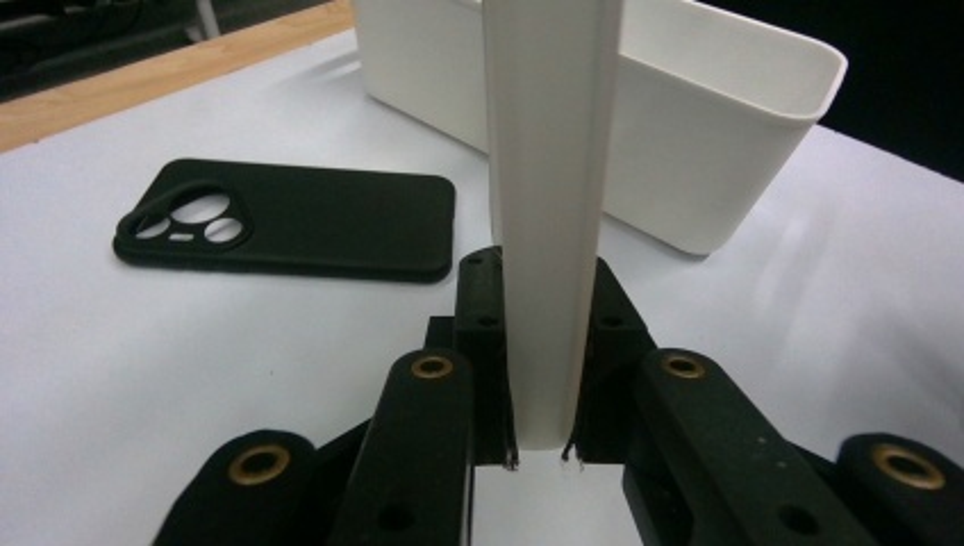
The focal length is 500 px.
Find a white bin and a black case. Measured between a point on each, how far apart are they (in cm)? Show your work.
White bin: pixel (730, 149), depth ~ 22.5 cm
Black case: pixel (287, 221), depth ~ 25.5 cm
Difference in the image plane ~ 21.7 cm
Depth difference = 25.5 - 22.5 = 3.0 cm
Distance = sqrt(difference in the image plane**2 + depth difference**2) = sqrt(21.7**2 + 3.0**2) = 21.9 cm
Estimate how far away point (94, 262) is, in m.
0.238
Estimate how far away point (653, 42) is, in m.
0.306
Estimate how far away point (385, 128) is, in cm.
33.6
